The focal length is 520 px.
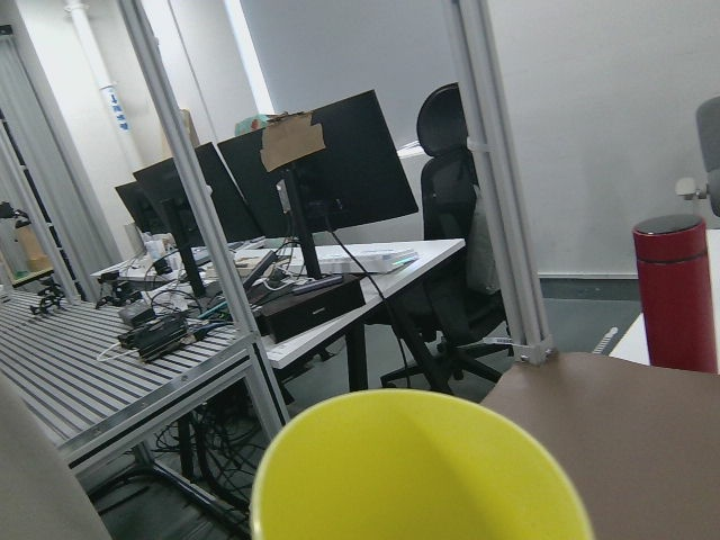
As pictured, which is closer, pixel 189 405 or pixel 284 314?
pixel 189 405

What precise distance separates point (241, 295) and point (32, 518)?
0.465m

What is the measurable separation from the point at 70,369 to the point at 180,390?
385 millimetres

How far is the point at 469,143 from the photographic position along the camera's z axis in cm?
51.1

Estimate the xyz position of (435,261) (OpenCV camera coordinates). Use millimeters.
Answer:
(200, -28, 1378)

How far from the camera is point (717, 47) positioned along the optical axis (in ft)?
6.018

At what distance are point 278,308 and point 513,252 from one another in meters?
0.699

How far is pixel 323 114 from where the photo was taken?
1.236 m

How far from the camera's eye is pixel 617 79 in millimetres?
2084

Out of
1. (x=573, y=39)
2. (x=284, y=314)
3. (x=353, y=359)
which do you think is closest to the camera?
(x=284, y=314)

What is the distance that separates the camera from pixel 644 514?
0.354 m

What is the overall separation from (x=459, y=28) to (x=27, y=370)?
1.217m

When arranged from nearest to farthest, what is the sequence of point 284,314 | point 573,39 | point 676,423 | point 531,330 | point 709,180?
point 676,423 → point 531,330 → point 284,314 → point 709,180 → point 573,39

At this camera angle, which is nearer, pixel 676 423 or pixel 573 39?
pixel 676 423

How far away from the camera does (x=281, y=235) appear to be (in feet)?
4.917

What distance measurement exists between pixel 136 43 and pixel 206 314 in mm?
613

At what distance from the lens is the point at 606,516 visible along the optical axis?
36.1 centimetres

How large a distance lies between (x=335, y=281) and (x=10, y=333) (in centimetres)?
117.4

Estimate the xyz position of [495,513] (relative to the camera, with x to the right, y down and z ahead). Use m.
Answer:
(0.037, 0.066, 0.143)

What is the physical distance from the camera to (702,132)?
1.813 metres

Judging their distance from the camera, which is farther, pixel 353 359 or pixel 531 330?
pixel 353 359

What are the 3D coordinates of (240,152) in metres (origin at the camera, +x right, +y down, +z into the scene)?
(-0.330, -0.329, 1.435)

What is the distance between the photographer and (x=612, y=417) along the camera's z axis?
1.481 ft
